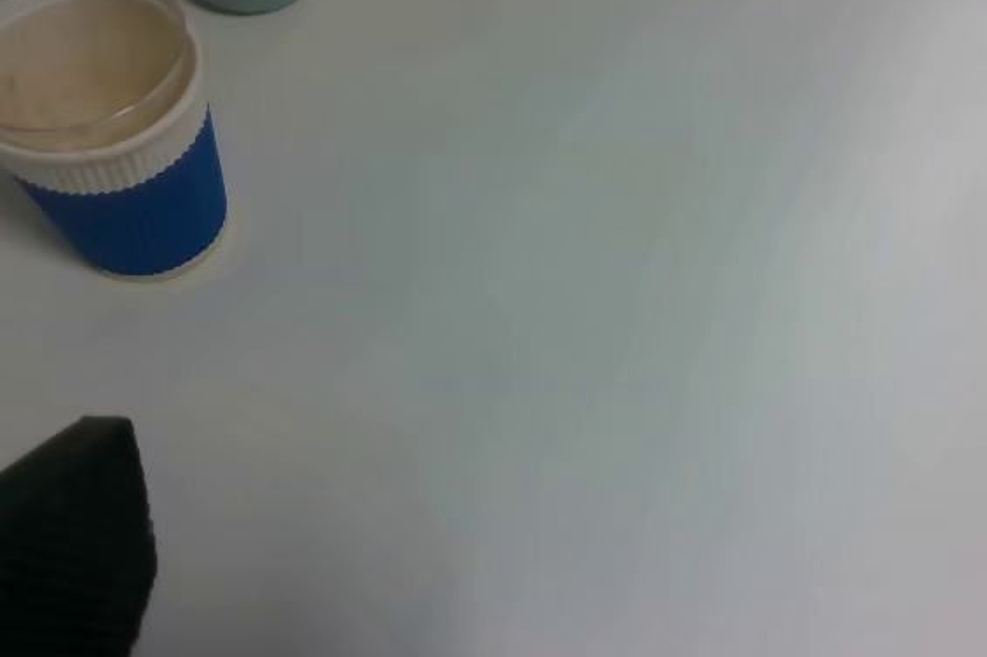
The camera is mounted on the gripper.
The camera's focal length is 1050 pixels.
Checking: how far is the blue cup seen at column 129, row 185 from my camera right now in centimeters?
approx. 33.1 centimetres
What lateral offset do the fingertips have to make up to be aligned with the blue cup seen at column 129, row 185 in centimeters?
13.7 centimetres left
